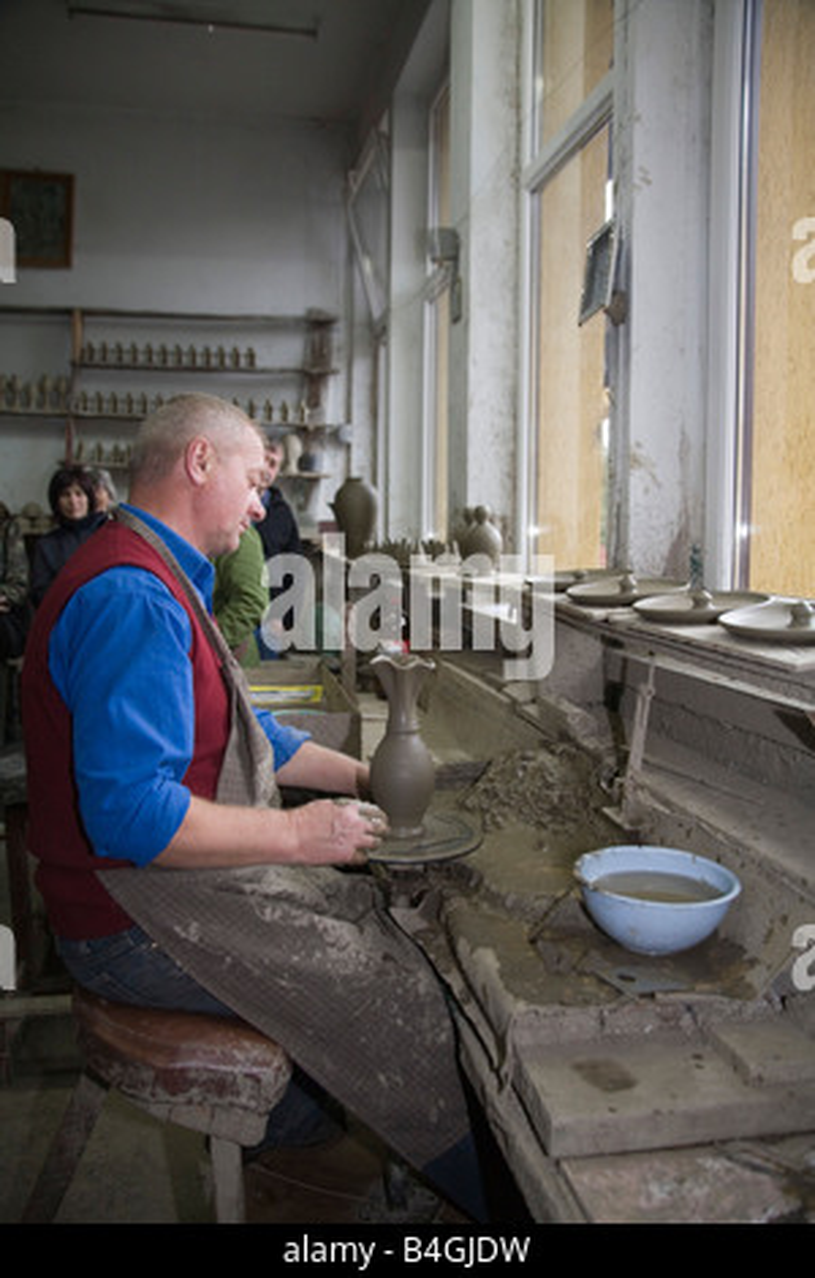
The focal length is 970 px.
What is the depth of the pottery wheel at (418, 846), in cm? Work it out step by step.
Edge pixels: (368, 856), (481, 837)
Real span ≈ 25.6 cm
Span in pixels = √((481 - 368)² + (856 - 837)²) = 115 px
Distance = focal length · real span / span in pixels = 970 · 25.6 / 115 = 215.9 cm
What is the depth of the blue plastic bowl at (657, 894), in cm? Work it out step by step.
Edge pixels: (574, 876), (741, 886)
Real span ≈ 27.7 cm
Span in pixels = √((741 - 574)² + (886 - 876)²) = 167 px
Distance = focal length · real span / span in pixels = 970 · 27.7 / 167 = 160.9 cm
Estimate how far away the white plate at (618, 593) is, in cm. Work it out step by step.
Edge pixels: (567, 596), (685, 586)
Real span ≈ 35.3 cm
Span in pixels = √((685 - 567)² + (596 - 586)²) = 118 px
Distance = focal length · real span / span in pixels = 970 · 35.3 / 118 = 290.2 cm
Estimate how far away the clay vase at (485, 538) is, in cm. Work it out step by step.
Edge pixels: (483, 506), (475, 557)
Real span ≈ 24.3 cm
Span in pixels = √((483 - 475)² + (557 - 506)²) = 52 px
Distance = focal length · real span / span in pixels = 970 · 24.3 / 52 = 453.3 cm
